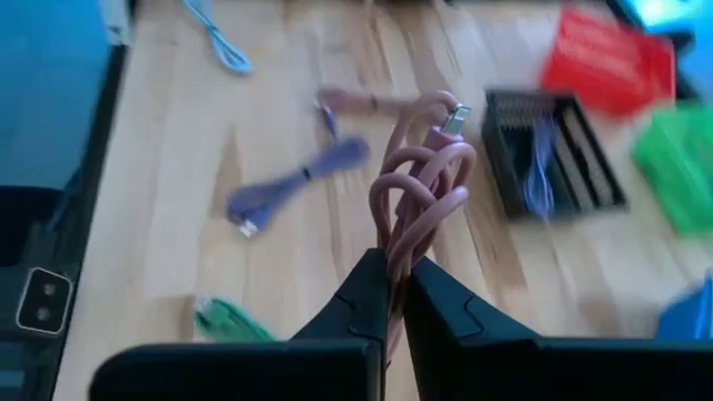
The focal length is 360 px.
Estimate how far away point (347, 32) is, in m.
0.501
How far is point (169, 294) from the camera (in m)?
0.311
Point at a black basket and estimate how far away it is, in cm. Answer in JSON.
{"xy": [587, 191], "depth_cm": 39.3}
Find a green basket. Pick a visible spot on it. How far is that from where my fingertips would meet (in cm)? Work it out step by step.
Where the fingertips would meet: pixel (398, 262), depth ≈ 10.9 cm
Green basket: pixel (674, 145), depth ≈ 39.8 cm
Forward = object depth − fingertip depth = 39.8 − 10.9 = 28.9 cm
Right of the fingertips ≈ 33.7 cm
Down from the fingertips ≈ -8.1 cm
Distance = √(forward² + right² + down²) = √(28.9² + 33.7² + (-8.1)²) = 45.1 cm
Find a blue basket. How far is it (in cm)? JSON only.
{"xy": [686, 316], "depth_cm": 32.1}
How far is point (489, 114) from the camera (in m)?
0.399
